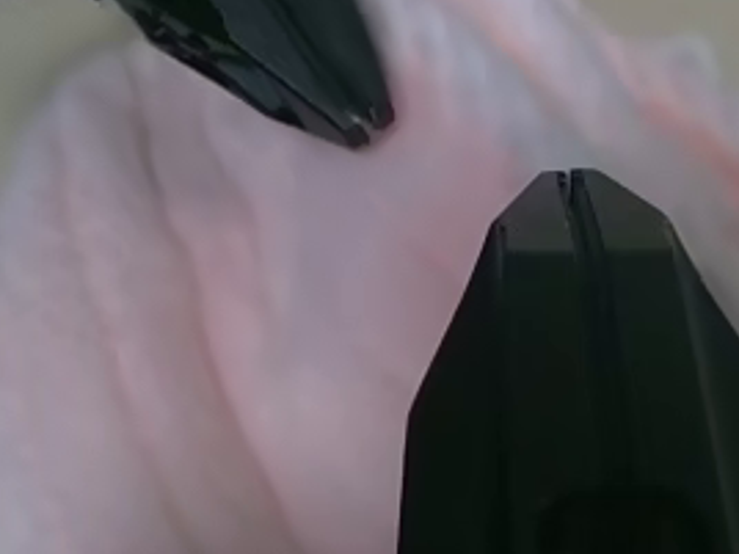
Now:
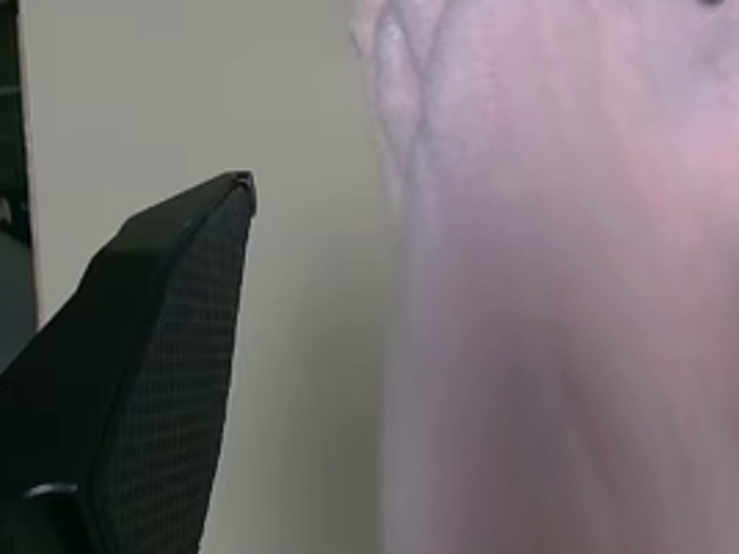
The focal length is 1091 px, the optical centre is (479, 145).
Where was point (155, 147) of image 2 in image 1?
out of view
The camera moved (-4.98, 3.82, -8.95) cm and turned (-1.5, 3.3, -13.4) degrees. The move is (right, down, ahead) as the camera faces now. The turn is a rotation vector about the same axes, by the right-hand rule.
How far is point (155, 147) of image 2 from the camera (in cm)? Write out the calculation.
In image 1: out of view, so can't triangulate
Depth by eye ≈ 25.7 cm
